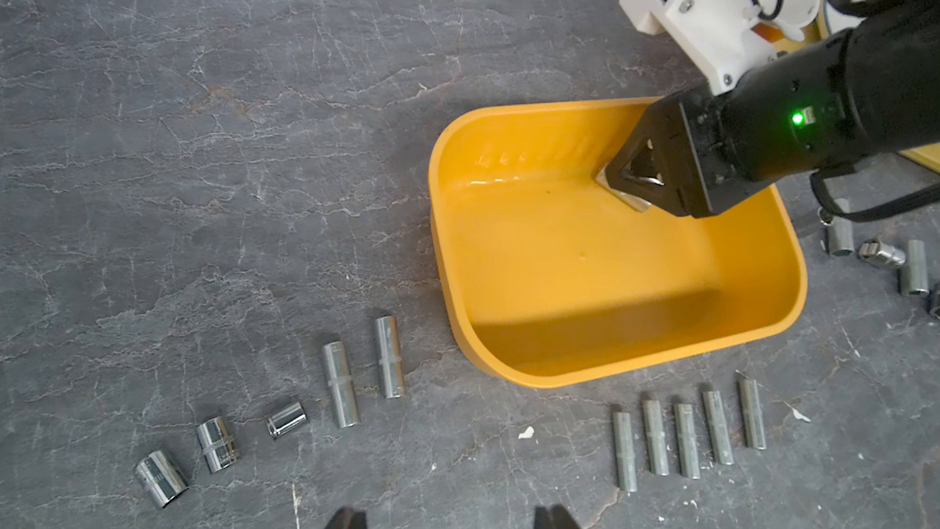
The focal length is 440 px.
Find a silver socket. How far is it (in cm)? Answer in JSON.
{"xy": [159, 475], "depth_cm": 23.1}
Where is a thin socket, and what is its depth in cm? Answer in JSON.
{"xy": [333, 352], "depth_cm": 26.8}
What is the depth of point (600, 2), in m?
0.421
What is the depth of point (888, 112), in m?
0.180
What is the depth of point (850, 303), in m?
0.379
